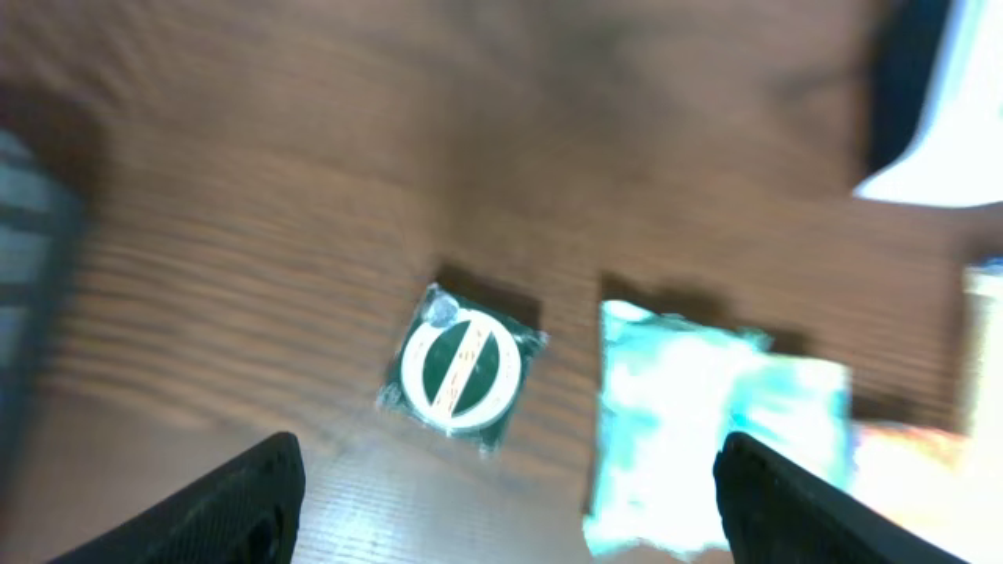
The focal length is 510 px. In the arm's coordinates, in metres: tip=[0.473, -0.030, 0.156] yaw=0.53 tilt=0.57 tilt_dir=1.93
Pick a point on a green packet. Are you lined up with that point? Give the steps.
Green packet: at (467, 350)
Going straight down, the gripper lands at: (468, 385)
Offset right in the image ≈ -0.001 m
Offset up in the image ≈ 0.017 m
Image right, in the arm's axes = (cos(yaw), sin(yaw)) = (cos(0.53), sin(0.53)) = (0.863, 0.506)
Image up, in the arm's axes = (-sin(yaw), cos(yaw)) = (-0.506, 0.863)
Move = offset right × image right + offset up × image up = -0.001 × (0.863, 0.506) + 0.017 × (-0.506, 0.863) = (-0.009, 0.014) m
Target = tip + move = (0.473, -0.030) + (-0.009, 0.014) = (0.464, -0.016) m
Distance to move = √((-0.009)² + 0.014²) = 0.017 m
Lined up (within 0.02 m)? 0.017 < 0.02, so yes
